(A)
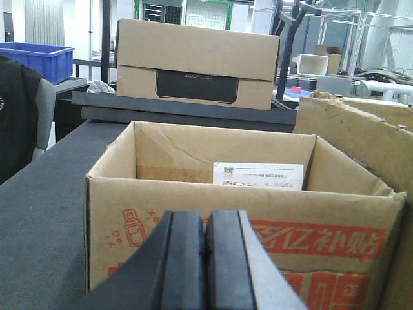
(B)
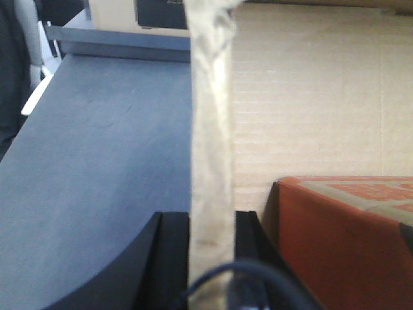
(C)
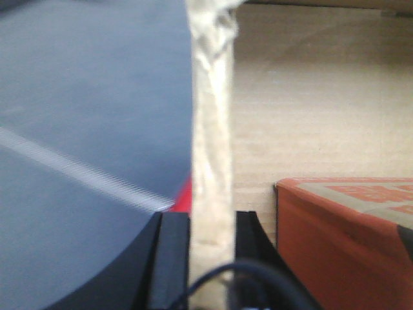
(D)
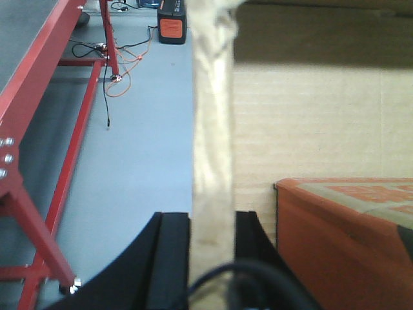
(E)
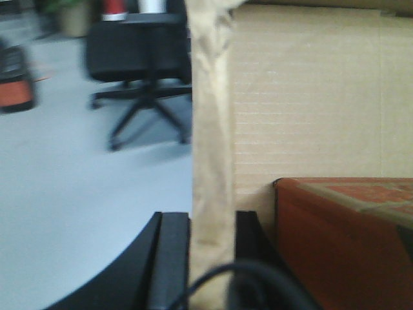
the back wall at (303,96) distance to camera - 255 mm
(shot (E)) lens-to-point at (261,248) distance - 89 mm
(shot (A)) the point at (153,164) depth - 353 mm
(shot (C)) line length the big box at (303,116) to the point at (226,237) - 200 mm
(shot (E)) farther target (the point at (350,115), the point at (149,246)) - The point at (350,115)
